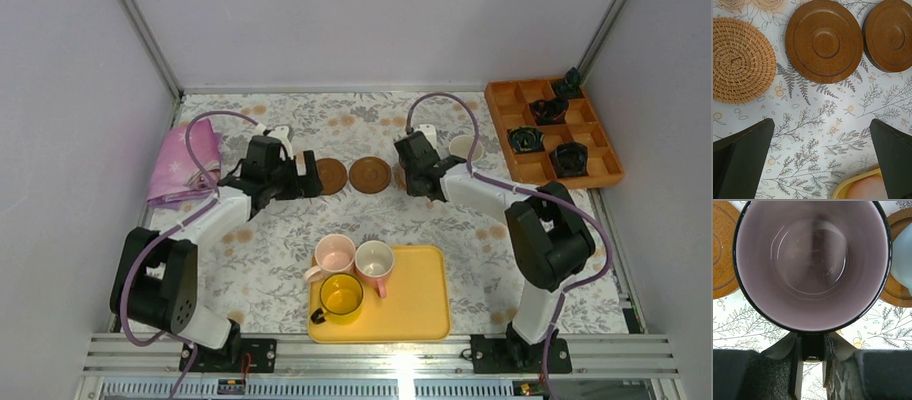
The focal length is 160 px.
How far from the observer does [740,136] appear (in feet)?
0.335

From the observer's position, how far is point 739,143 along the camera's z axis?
0.095 meters

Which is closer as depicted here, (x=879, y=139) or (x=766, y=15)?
(x=879, y=139)

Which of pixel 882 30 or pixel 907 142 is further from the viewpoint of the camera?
pixel 882 30

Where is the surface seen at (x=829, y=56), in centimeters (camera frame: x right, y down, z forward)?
(2.4, -5.9, 22.1)

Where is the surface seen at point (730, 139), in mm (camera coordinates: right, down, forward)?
(-48, 24, 99)

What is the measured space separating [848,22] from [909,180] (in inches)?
8.02

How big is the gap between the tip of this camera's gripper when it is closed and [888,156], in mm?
64

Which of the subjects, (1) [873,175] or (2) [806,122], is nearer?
(2) [806,122]

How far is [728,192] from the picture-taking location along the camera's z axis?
0.086 m

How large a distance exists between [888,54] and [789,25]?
0.150 m

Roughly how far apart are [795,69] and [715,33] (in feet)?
0.317

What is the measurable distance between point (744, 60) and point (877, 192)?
0.244 meters

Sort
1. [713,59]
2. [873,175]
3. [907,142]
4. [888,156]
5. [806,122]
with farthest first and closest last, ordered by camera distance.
[873,175] > [806,122] > [713,59] > [888,156] > [907,142]

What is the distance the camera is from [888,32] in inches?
9.42

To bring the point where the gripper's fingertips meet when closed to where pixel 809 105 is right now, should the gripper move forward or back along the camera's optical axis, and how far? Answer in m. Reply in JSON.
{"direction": "forward", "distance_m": 0.078}

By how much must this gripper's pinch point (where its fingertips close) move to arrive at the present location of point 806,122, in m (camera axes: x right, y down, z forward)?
(-0.017, 0.011, 0.079)

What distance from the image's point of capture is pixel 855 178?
240mm

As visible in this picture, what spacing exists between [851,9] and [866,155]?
22.5cm

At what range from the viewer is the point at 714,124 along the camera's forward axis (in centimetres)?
20.2

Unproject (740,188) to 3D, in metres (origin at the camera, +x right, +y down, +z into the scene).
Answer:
(-0.042, 0.052, 0.096)

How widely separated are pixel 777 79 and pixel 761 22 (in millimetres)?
72

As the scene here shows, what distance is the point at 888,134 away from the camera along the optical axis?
106 millimetres

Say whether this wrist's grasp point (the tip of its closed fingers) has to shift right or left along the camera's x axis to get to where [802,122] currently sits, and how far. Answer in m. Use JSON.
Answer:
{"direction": "left", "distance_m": 0.022}

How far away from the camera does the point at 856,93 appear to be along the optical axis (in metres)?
0.242

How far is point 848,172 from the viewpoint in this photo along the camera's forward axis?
0.821 feet

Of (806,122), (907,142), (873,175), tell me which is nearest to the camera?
(907,142)
